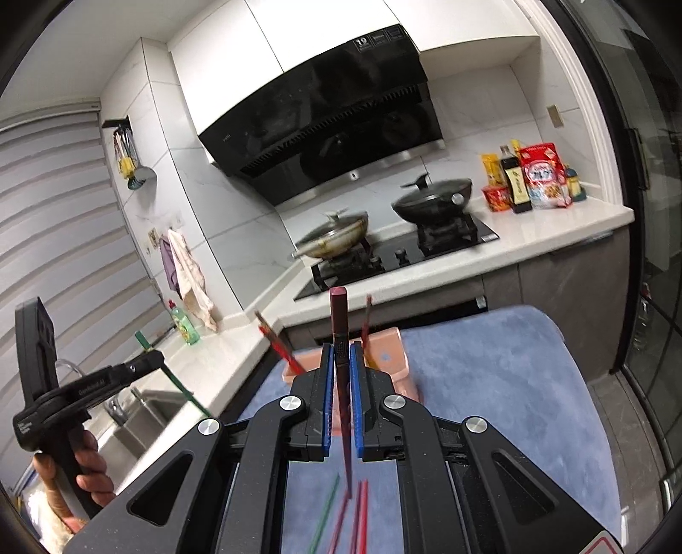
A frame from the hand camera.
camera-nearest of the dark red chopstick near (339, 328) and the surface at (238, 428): the surface at (238, 428)
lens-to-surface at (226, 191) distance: 1.007 m
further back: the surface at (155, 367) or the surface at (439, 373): the surface at (439, 373)
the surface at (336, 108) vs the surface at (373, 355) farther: the surface at (336, 108)
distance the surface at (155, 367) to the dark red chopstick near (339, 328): 0.205 m
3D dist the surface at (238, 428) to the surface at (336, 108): 0.983 m
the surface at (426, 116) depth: 0.871 m
